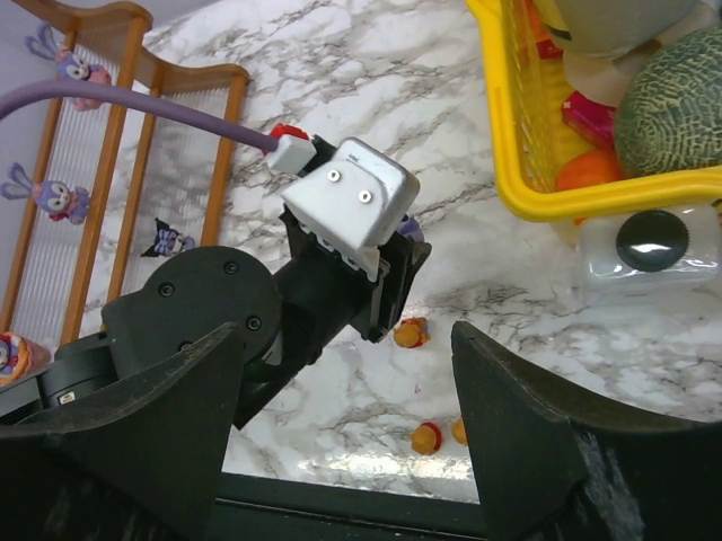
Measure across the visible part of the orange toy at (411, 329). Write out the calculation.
True span ≈ 3.1 cm
Edges: (411, 318), (411, 347)
Span in the image = 347 - 318 = 29 px
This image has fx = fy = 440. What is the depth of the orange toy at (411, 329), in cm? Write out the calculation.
Depth = focal length × true span / span in the image = 440 × 3.1 / 29 = 47.0 cm
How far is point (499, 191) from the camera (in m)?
0.235
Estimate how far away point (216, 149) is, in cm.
65.3
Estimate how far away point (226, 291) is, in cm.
18.3
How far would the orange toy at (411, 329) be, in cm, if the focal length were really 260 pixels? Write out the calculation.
Depth = focal length × true span / span in the image = 260 × 3.1 / 29 = 27.8 cm
